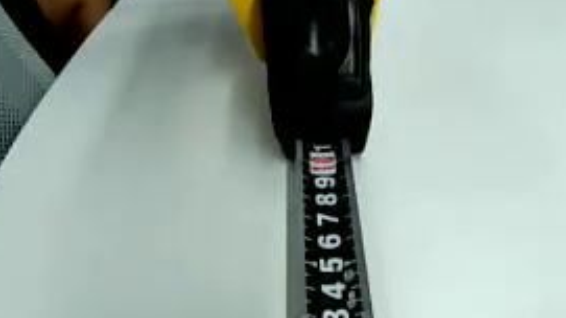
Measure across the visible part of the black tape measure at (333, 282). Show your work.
Physical size ~ 2.5 cm
Edges: (292, 288), (366, 278)
Apparent size = sqrt((366 - 292)**2 + (288 - 278)**2) = 75 px
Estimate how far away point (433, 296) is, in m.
0.154
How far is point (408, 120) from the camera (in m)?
0.233
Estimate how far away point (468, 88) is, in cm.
25.4
